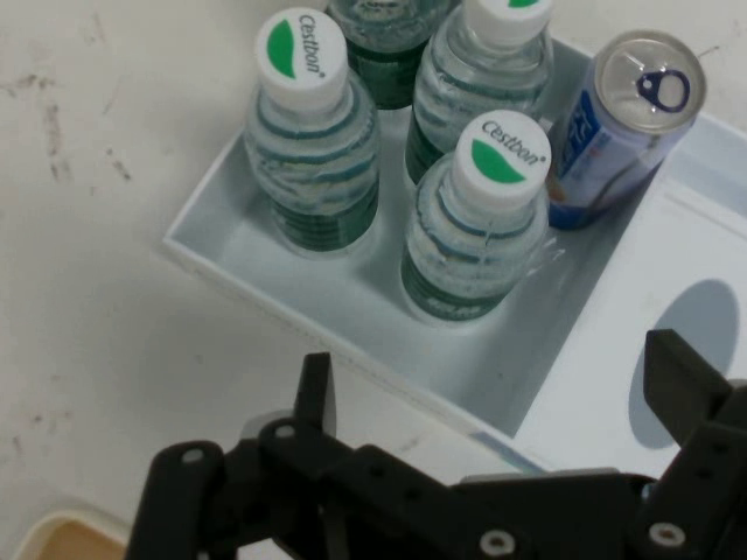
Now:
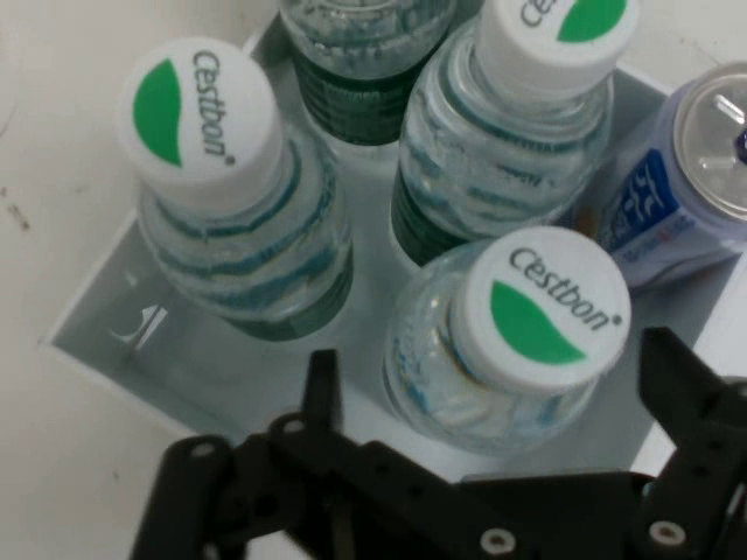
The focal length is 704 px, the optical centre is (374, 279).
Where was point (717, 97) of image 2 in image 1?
[625, 54]
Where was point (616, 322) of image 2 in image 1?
[542, 160]
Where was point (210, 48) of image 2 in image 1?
[309, 13]
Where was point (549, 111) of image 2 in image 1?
[509, 55]
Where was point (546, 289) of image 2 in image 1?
[503, 143]
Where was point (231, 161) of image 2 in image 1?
[323, 75]
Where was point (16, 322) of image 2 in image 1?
[123, 246]
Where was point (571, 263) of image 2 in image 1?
[517, 128]
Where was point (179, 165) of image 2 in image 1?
[293, 77]
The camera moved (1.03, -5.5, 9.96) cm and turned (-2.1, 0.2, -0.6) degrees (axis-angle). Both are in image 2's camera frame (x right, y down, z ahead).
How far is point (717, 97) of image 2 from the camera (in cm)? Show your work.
Same point in image 1: (625, 54)
Lens distortion: small
With the camera's turn undone = (625, 54) rotated by (2.1, -0.2, 0.6) degrees = (628, 28)
Shift in x = 628 - 717 = -89 px
Pixels from centre = 628 - 374 = 254 px
Depth = (focal length · move right - pixels from centre · move ahead) / shift = (704 · 1.03 - 254 · 9.96) / (-89) = (725.12 - 2529.84) / (-89) = -1804.72 / (-89) = 20.3 cm
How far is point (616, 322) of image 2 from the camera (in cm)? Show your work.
Same point in image 1: (542, 160)
Lens distortion: small
With the camera's turn undone = (542, 160) rotated by (2.1, -0.2, 0.6) degrees = (542, 135)
Shift in y = 135 - 322 = -187 px
Pixels from centre = 135 - 279 = -144 px
Depth = (focal length · move down - pixels from centre · move ahead) / shift = (704 · (-5.5) - (-144) · 9.96) / (-187) = (-3872 - (-1434.24)) / (-187) = -2437.76 / (-187) = 13.0 cm
